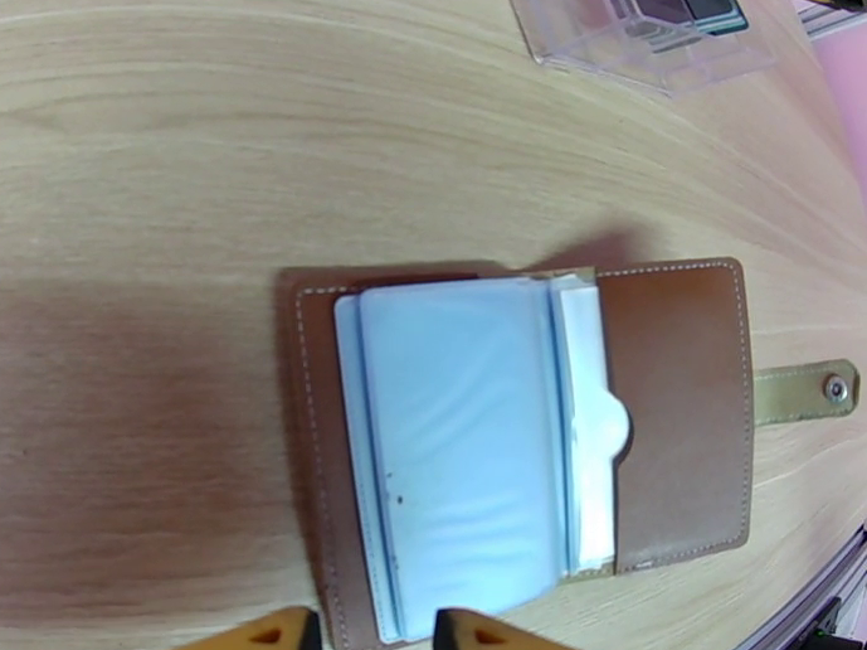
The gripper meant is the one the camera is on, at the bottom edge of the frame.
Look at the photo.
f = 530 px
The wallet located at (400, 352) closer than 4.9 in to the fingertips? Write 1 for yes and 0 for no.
1

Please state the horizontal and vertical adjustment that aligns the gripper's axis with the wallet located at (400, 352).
right by 0.2 in, up by 1.1 in

